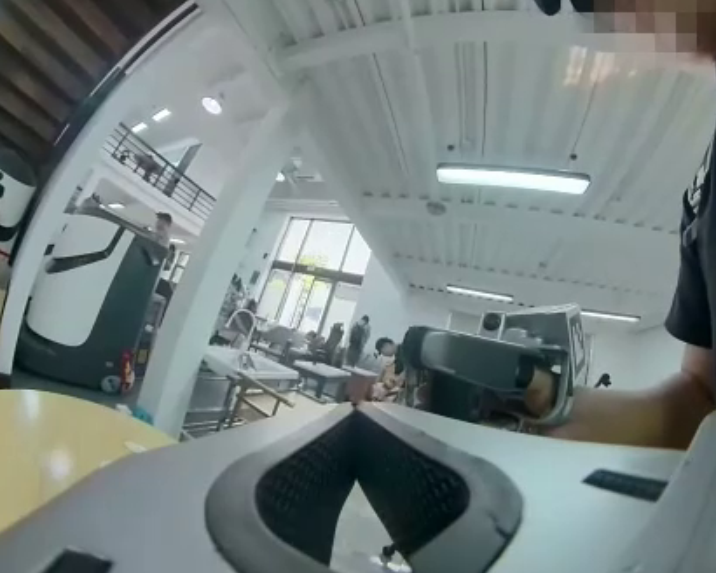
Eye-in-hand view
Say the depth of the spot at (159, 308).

around 172 centimetres

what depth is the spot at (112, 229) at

around 116 centimetres

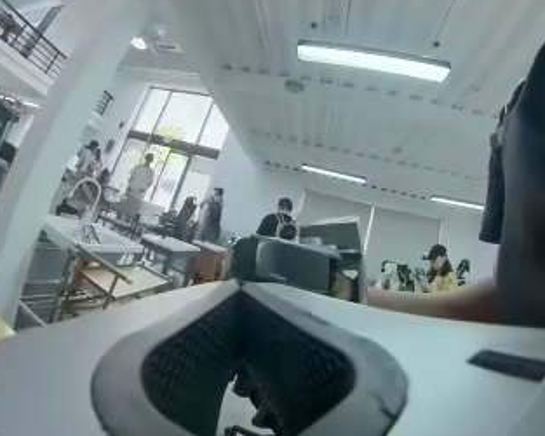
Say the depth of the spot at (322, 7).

around 156 centimetres

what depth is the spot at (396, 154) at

around 390 centimetres

